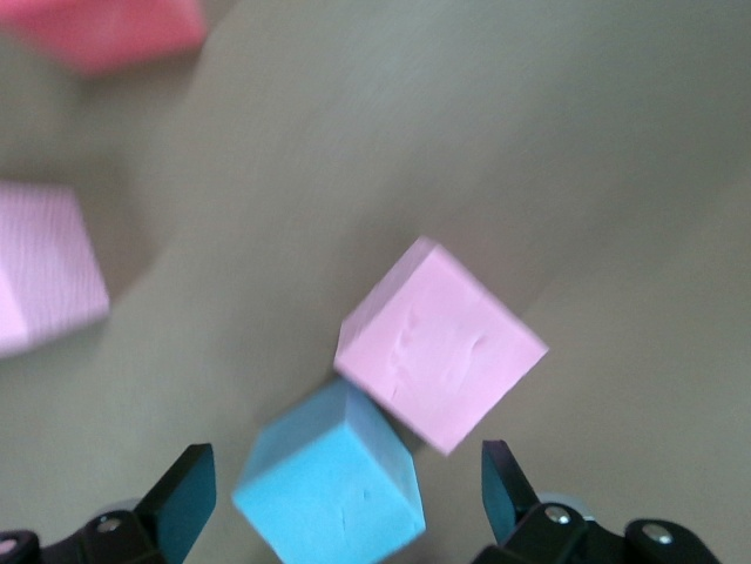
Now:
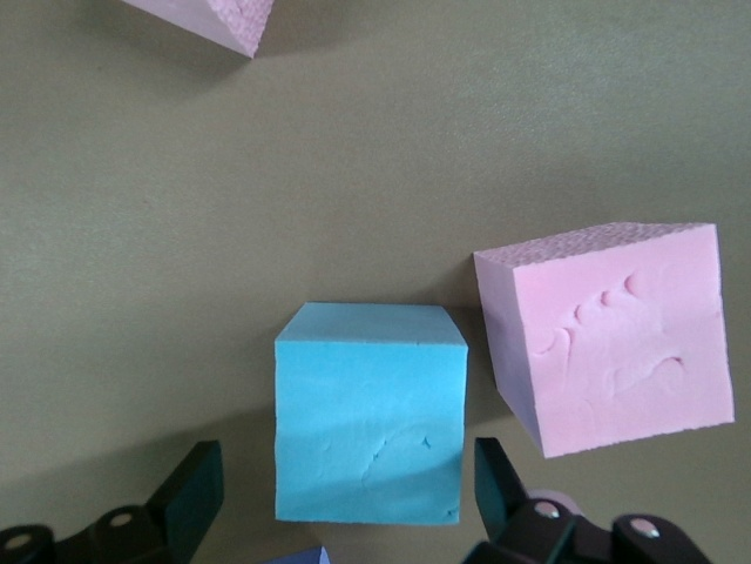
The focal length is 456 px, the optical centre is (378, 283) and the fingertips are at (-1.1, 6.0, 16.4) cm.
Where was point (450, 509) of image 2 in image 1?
[414, 523]
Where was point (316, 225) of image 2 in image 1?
[229, 373]
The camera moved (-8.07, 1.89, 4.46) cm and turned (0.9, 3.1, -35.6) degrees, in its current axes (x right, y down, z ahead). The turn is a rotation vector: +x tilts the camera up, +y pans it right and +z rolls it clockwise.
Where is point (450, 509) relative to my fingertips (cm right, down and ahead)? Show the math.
In image 1: (414, 523)
Lens distortion: small
Without the rotation = (414, 523) rotated by (-0.9, -3.1, 35.6) degrees = (240, 501)
Disparity in x = 240 - 450 = -210 px
Pixels from centre = 240 - 378 = -138 px
Depth = (focal length * move right - pixels from centre * move ahead) / disparity = (456 * (-8.07) - (-138) * 4.46) / (-210) = (-3679.92 - (-615.48)) / (-210) = -3064.44 / (-210) = 14.6 cm
Right of the camera = (x - centre x) * depth / focal length = (450 - 378) * 14.6 / 456 = 2.3 cm
Down from the camera = (y - centre y) * depth / focal length = (509 - 283) * 14.6 / 456 = 7.2 cm
From the fingertips = (right, down, depth) - fingertips = (2.3, 7.2, 14.6) - (-1.1, 6.0, 16.4) = (3.4, 1.2, -1.8) cm
Between the fingers? maybe
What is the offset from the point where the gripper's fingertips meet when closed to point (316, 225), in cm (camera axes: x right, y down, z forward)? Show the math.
In image 1: (229, 373)
Lens distortion: small
Without the rotation = (229, 373) rotated by (-0.9, -3.1, 35.6) degrees = (175, 268)
Disparity in x = 175 - 316 = -141 px
Pixels from centre = 175 - 378 = -203 px
Depth = (focal length * move right - pixels from centre * move ahead) / disparity = (456 * (-8.07) - (-203) * 4.46) / (-141) = (-3679.92 - (-905.38)) / (-141) = -2774.54 / (-141) = 19.7 cm
Right of the camera = (x - centre x) * depth / focal length = (316 - 378) * 19.7 / 456 = -2.7 cm
Down from the camera = (y - centre y) * depth / focal length = (225 - 283) * 19.7 / 456 = -2.5 cm
From the fingertips = (right, down, depth) - fingertips = (-2.7, -2.5, 19.7) - (-1.1, 6.0, 16.4) = (-1.6, -8.5, 3.3) cm
Between the fingers? no
